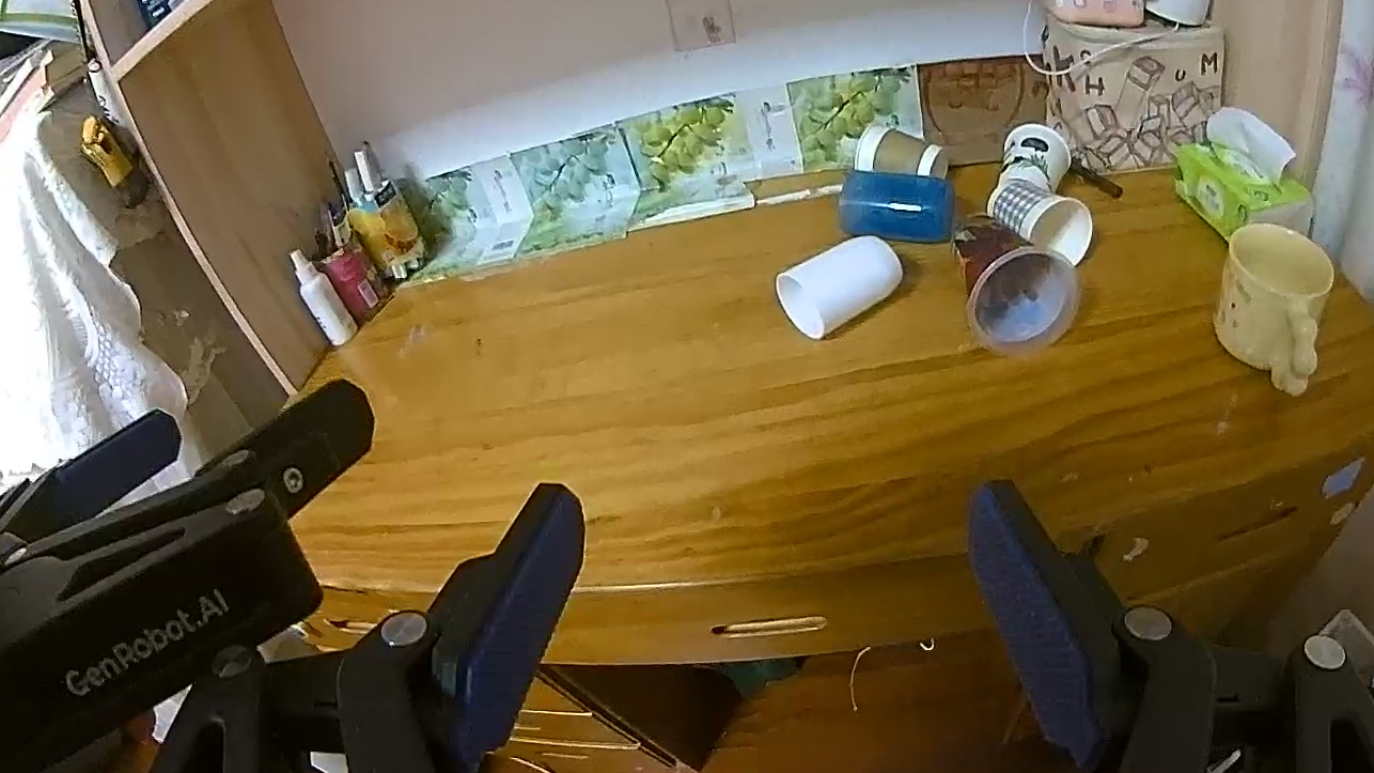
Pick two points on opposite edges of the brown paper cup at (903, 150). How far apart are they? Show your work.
True size: about 9.5 cm
Opposite edges: (856, 146), (945, 155)
Size in pixels = sqrt((945 - 856)^2 + (155 - 146)^2) = 89 px
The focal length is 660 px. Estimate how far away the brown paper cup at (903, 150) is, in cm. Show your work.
Distance from the camera = focal length * true size / size in pixels = 660 * 9.5 / 89 = 70.4 cm
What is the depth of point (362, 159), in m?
0.713
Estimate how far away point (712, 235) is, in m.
0.712
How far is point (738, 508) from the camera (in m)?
0.434
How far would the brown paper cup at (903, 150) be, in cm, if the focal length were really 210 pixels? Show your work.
Distance from the camera = focal length * true size / size in pixels = 210 * 9.5 / 89 = 22.4 cm
